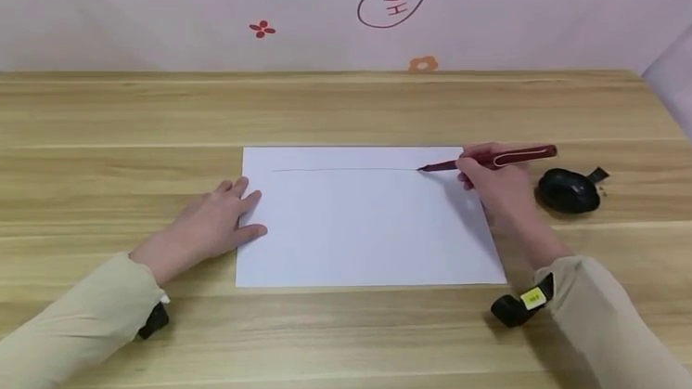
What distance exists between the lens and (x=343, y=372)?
0.431 meters

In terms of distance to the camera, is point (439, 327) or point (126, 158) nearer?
point (439, 327)

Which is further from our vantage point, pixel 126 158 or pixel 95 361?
pixel 126 158

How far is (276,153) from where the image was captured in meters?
0.572

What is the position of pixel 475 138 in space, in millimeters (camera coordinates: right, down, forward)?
(177, -87, 628)

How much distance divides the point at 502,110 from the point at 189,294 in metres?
0.512

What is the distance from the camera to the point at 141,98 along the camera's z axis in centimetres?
59.4

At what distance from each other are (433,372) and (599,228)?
28.7cm

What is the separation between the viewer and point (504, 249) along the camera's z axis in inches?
20.06

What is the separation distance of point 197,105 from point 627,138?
610mm

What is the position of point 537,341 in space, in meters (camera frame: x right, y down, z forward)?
(0.191, 0.163, 0.476)

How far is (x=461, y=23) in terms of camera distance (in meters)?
0.620

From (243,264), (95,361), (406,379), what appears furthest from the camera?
(243,264)

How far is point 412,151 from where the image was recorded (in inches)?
23.66

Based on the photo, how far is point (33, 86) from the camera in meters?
0.583

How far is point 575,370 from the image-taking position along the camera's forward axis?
46.4cm

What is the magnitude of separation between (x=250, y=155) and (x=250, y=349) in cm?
26.4

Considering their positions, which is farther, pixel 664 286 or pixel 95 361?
pixel 664 286

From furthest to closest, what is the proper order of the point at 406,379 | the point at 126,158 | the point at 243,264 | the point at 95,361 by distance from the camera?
the point at 126,158 > the point at 243,264 > the point at 406,379 > the point at 95,361

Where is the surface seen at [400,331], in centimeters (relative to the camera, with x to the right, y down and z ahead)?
(5.3, 15.2, 46.0)

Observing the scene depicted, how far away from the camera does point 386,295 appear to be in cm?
47.8

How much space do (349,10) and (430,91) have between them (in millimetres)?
193

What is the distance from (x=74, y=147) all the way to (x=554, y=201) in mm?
608
